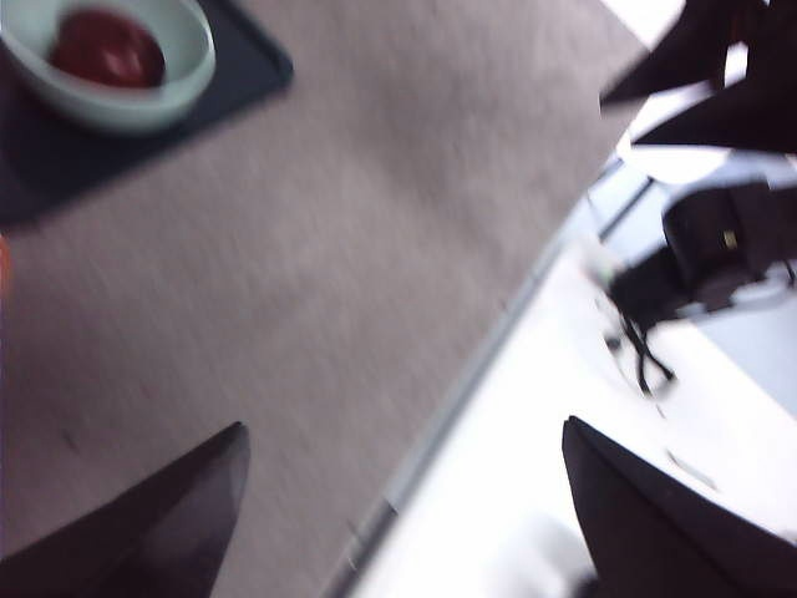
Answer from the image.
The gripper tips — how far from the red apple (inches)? Roughly 12.9 in.
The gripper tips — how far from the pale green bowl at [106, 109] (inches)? Roughly 11.5 in.
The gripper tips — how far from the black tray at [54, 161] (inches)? Roughly 13.0 in.
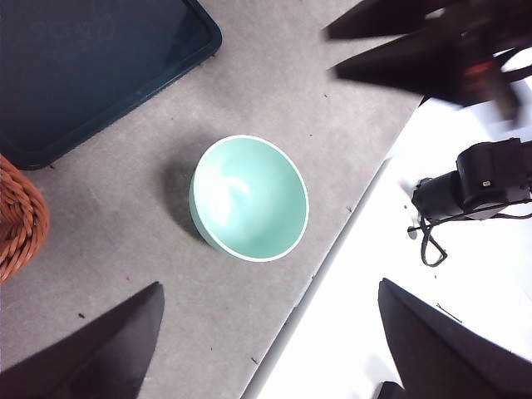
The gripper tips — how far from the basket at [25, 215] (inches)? Roughly 7.8 in.
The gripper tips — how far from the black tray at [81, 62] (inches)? Roughly 12.6 in.
